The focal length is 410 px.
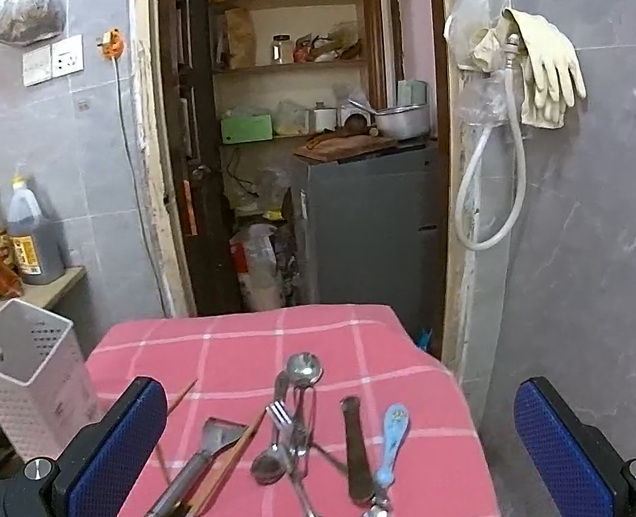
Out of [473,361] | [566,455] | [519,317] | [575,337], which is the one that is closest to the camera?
[566,455]

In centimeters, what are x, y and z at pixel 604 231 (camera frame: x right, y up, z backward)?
(49.2, 4.8, -58.6)

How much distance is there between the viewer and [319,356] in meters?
0.51

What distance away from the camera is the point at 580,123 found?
607mm

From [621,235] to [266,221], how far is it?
1742 millimetres

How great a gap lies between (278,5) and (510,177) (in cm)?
165.2

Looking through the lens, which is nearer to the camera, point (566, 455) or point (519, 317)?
point (566, 455)

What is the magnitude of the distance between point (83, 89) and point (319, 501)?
0.90 m

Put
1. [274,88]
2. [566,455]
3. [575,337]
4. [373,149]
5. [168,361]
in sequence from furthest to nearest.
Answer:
[274,88] → [373,149] → [575,337] → [168,361] → [566,455]

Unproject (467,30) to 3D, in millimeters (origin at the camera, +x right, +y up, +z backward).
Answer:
(315, 492, -746)

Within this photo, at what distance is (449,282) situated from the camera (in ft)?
3.42

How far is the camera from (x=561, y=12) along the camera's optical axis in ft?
1.89

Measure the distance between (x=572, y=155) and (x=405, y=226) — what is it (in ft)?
2.34

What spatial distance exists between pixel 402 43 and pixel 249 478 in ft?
6.10

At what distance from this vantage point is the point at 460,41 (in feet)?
2.50

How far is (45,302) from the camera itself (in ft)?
2.36

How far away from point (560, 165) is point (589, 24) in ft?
0.95

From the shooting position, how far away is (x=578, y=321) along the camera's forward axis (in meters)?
0.68

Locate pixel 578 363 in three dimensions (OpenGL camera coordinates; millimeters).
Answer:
(511, -207, -677)

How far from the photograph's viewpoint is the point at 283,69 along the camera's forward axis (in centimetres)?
200.5

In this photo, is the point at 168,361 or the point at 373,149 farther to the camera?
the point at 373,149

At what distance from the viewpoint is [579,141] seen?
24.41 inches

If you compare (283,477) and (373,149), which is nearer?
(283,477)
